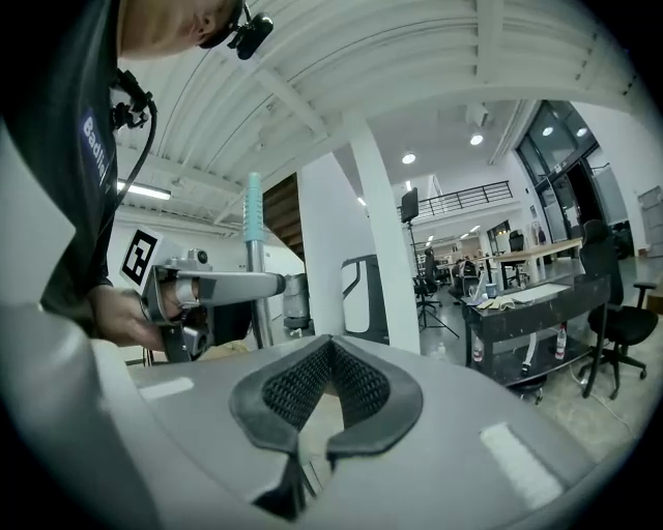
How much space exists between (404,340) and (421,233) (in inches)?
271.52

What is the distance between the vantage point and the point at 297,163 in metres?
1.770

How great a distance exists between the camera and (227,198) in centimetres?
248.9

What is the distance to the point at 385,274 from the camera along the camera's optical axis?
3.548 feet

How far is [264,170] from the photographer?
6.278 feet

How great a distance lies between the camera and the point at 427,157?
16.838ft

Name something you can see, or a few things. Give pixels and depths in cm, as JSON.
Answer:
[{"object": "pole", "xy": [254, 259], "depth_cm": 16.6}]

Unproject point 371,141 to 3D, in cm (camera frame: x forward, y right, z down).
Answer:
(117.3, 34.7, -104.2)

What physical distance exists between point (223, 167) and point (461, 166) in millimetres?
8345

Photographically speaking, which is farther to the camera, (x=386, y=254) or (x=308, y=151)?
(x=308, y=151)

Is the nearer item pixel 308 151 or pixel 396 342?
pixel 396 342

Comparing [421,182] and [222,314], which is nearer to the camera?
[222,314]

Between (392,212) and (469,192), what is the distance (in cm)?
715.9

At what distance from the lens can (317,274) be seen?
1.731 m

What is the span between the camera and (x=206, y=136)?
121.6 cm

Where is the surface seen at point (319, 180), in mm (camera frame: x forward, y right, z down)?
(2215, -189, -1183)

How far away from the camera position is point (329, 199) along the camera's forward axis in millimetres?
2405

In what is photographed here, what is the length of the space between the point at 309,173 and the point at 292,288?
6.671ft
